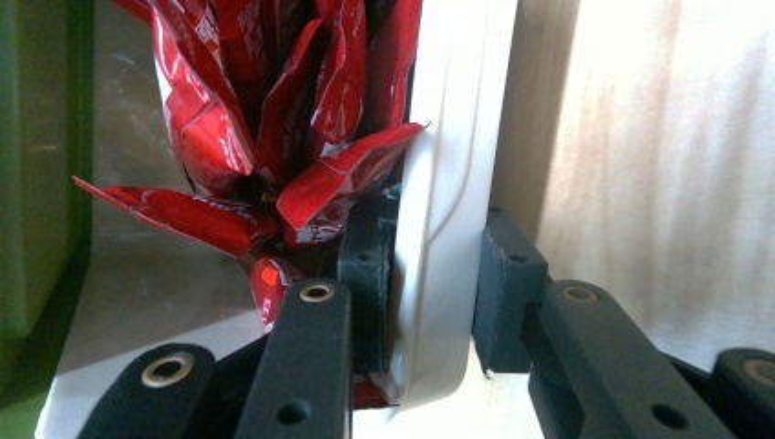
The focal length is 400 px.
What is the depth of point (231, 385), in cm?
6.3
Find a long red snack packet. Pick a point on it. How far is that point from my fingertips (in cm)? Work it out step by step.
Where the fingertips would meet: at (421, 246), depth ≈ 11.4 cm
Long red snack packet: at (346, 176), depth ≈ 8.0 cm
Forward = object depth - fingertip depth = 8.0 - 11.4 = -3.4 cm
Right of the fingertips ≈ -1.8 cm
Down from the fingertips ≈ -1.6 cm
Distance = sqrt(forward^2 + right^2 + down^2) = sqrt((-3.4)^2 + (-1.8)^2 + (-1.6)^2) = 4.2 cm
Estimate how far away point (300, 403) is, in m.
0.050
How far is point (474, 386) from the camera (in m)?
0.143
